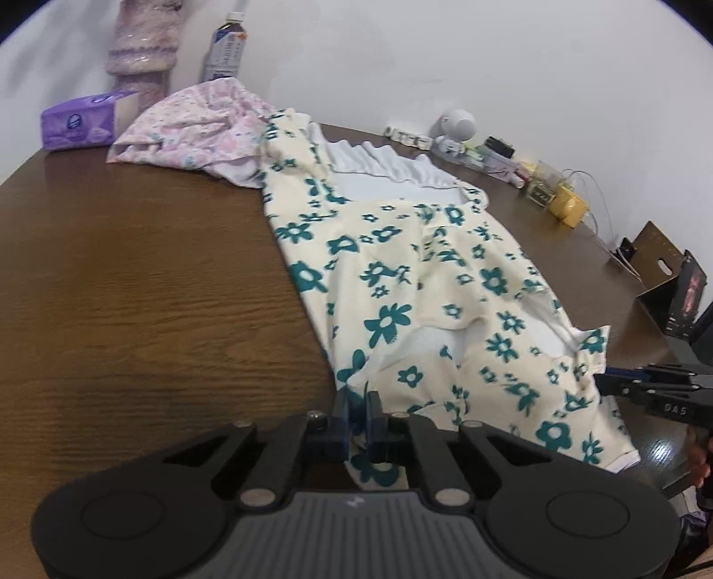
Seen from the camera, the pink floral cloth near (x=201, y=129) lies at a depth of 31.2 centimeters.
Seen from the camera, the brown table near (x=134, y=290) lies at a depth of 19.4 centimeters.
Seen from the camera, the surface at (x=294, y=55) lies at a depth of 48.7 centimeters.
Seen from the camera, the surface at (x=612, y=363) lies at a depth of 32.9 centimeters.
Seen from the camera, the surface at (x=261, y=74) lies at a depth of 49.9 centimeters.
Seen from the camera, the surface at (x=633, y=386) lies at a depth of 21.2 centimeters.
